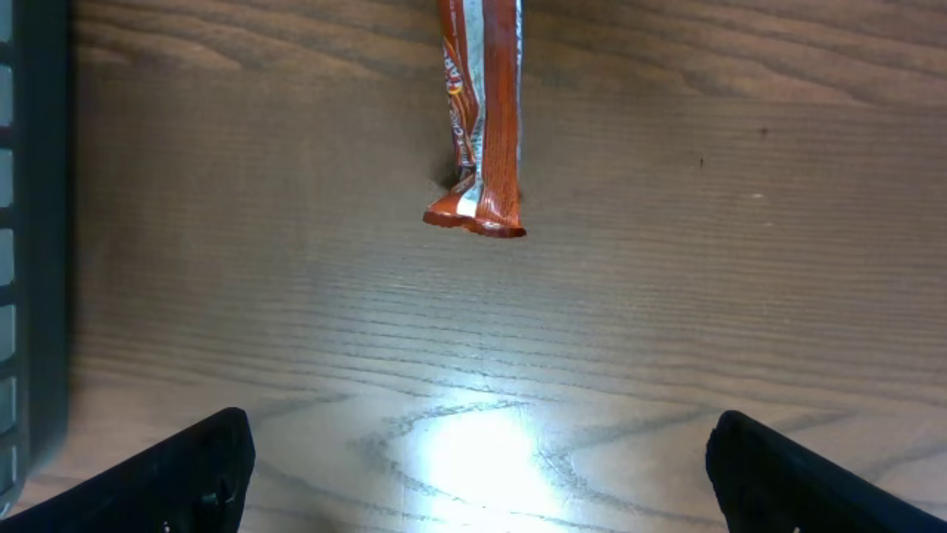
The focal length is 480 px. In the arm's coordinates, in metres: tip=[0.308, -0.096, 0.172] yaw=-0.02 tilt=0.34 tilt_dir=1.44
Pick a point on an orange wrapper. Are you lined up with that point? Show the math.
Orange wrapper: pixel (478, 133)
Spot straight below the gripper: (463, 289)
Offset right in the image ≈ 0.006 m
Offset up in the image ≈ 0.080 m
Image right, in the arm's axes = (cos(yaw), sin(yaw)) = (cos(-0.02), sin(-0.02)) = (1.000, -0.020)
Image up, in the arm's axes = (-sin(yaw), cos(yaw)) = (0.020, 1.000)
Move = offset right × image right + offset up × image up = 0.006 × (1.000, -0.020) + 0.080 × (0.020, 1.000) = (0.008, 0.080) m
New position = tip + move = (0.308, -0.096) + (0.008, 0.080) = (0.316, -0.016) m
Length of the move = √(0.008² + 0.080²) = 0.080 m
Lined up (within 0.02 m)? 0.080 ≥ 0.02, so no
